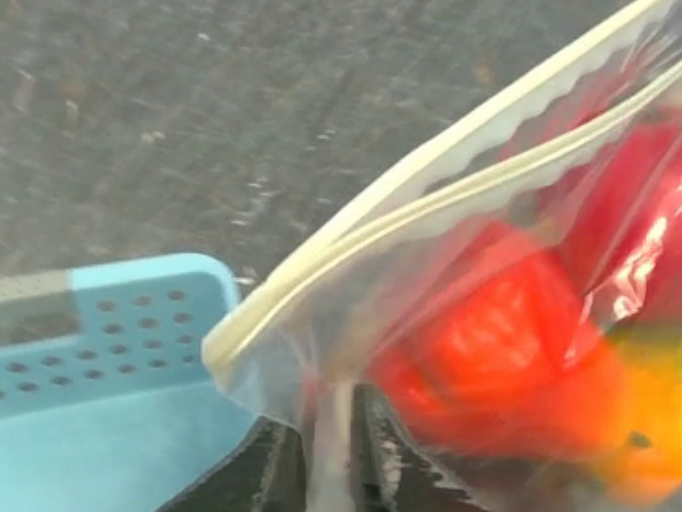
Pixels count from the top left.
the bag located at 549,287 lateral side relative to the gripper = right
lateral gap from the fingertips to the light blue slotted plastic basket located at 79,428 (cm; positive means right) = -12
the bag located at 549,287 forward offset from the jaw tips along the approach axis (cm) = 5
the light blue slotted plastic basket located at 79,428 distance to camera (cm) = 34
